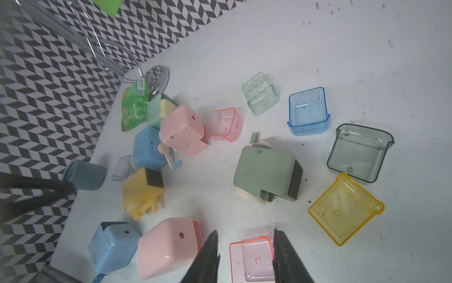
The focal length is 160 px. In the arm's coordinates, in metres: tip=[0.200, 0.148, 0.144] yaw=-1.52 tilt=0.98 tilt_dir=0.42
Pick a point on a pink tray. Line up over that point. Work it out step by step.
Pink tray: at (254, 259)
Spot straight below the gripper: (287, 229)
Gap right in the image ≈ -0.047 m
Gap up in the image ≈ -0.035 m
Image right, in the arm's axes = (cos(yaw), sin(yaw)) = (cos(-1.52), sin(-1.52)) = (0.051, -0.999)
Image up, in the arm's axes = (-sin(yaw), cos(yaw)) = (0.999, 0.051)
Move = gap right × image right + gap up × image up = -0.047 × (0.051, -0.999) + (-0.035) × (0.999, 0.051) = (-0.037, 0.045) m
Goal = tip + move = (0.200, 0.148) + (-0.037, 0.045) = (0.163, 0.193) m
Distance to move = √((-0.037)² + 0.045²) = 0.058 m
Lined up before moving (within 0.02 m)? 0.058 ≥ 0.02, so no
